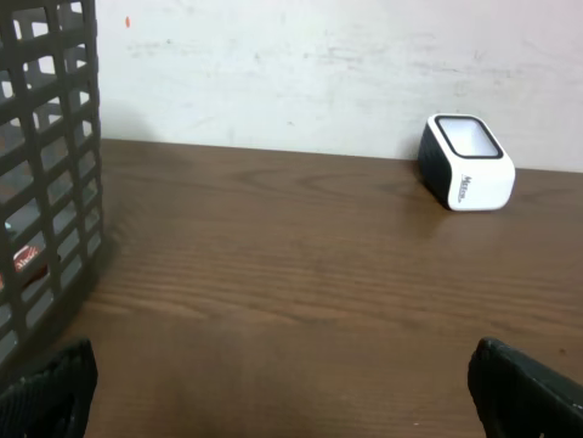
I'm trying to figure out if the surface at (174,212) or the surface at (335,293) is closer to the camera. Which? Answer: The surface at (335,293) is nearer the lens.
which is nearer, the surface at (497,365) or the surface at (281,62) Answer: The surface at (497,365) sits closer.
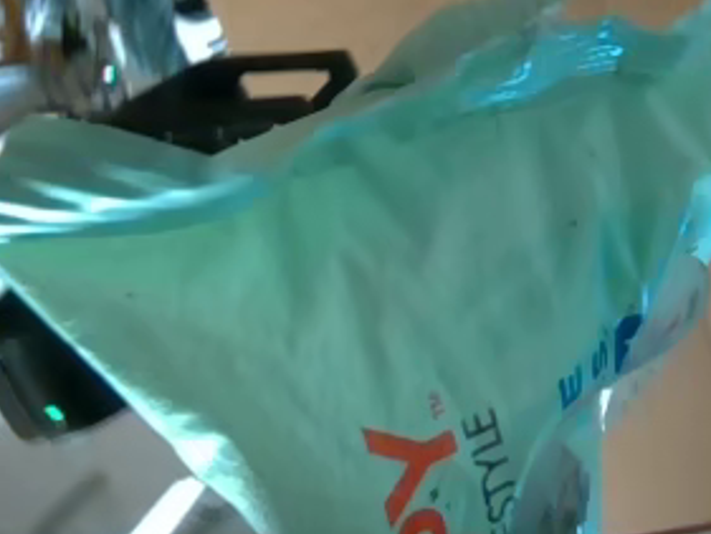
I'm trying to figure out if the surface at (322,67) or the surface at (416,1) is closer to the camera. Which? Answer: The surface at (322,67) is nearer the lens.
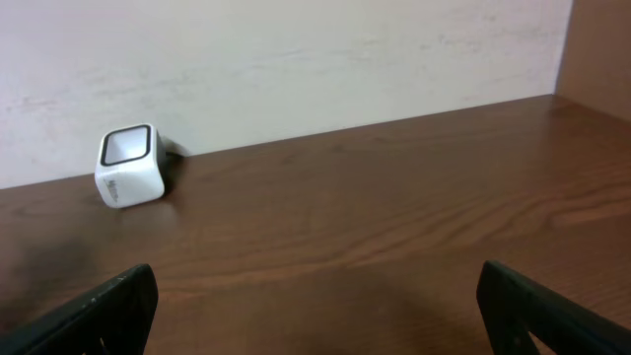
I'm trying to figure out if the surface at (51,51) or the surface at (297,334) is closer to the camera. Which? Answer: The surface at (297,334) is nearer the lens.
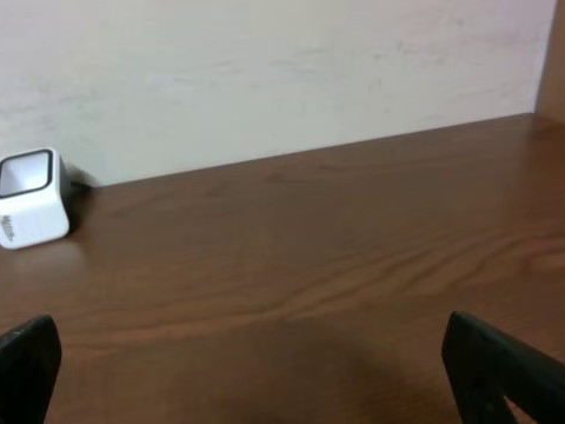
I'm trying to figure out if the surface at (417,303) or the surface at (39,30) is closer to the camera. Which? Answer: The surface at (417,303) is nearer the lens.
